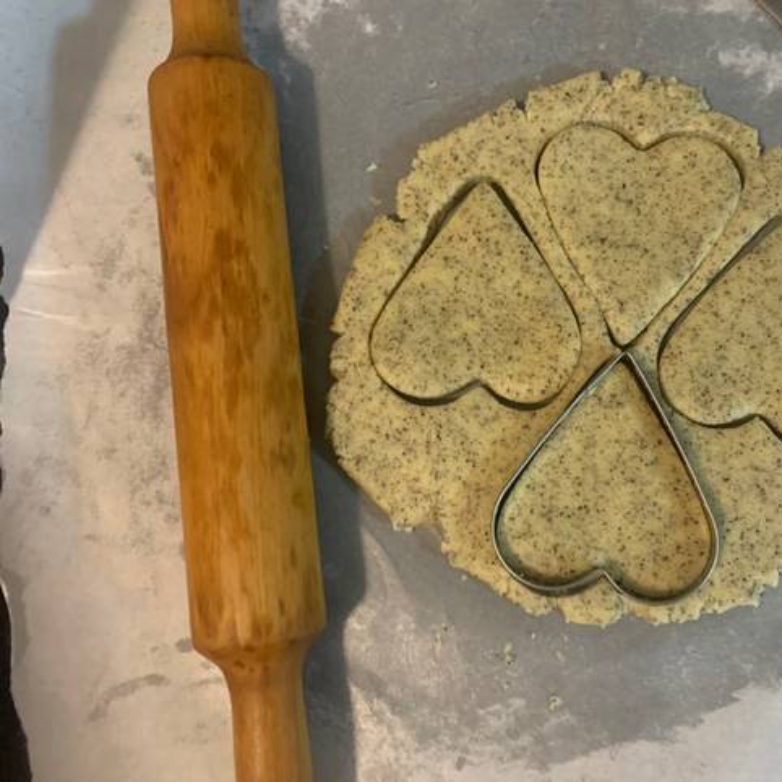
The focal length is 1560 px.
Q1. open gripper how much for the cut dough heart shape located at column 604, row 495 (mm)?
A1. Close to 63 millimetres.

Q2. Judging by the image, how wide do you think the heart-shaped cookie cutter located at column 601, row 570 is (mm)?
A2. I'd estimate 72 millimetres.

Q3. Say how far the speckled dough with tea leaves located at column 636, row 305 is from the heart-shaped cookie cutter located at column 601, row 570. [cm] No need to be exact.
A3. roughly 8 centimetres

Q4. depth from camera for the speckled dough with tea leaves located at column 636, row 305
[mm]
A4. 490 millimetres or so.

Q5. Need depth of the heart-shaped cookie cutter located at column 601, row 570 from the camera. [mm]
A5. It's 481 millimetres away.

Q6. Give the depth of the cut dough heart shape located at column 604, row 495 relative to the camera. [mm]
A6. I'd say 483 millimetres.

